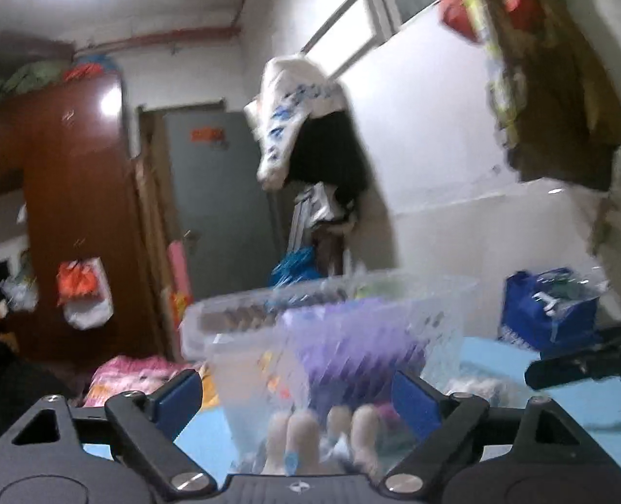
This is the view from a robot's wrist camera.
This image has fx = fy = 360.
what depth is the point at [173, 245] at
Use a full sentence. From the viewpoint of this photo, the point at [173, 245] is 2.70 meters away.
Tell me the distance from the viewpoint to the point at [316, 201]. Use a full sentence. From the viewpoint of this photo, the point at [316, 201] is 1.75 meters away.
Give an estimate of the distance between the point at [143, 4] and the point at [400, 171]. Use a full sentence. The distance separating the point at [143, 4] and the point at [400, 171] is roughly 2.79 meters.
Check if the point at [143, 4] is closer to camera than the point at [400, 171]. nope
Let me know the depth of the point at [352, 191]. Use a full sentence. In this image, the depth of the point at [352, 191] is roughly 1.58 meters.
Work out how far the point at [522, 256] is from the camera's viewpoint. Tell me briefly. The scene depth at the point at [522, 256] is 0.89 meters.
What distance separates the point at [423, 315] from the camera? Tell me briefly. The scene depth at the point at [423, 315] is 0.31 meters.
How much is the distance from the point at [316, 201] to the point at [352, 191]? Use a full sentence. The actual distance between the point at [316, 201] and the point at [352, 191] is close to 0.23 meters.
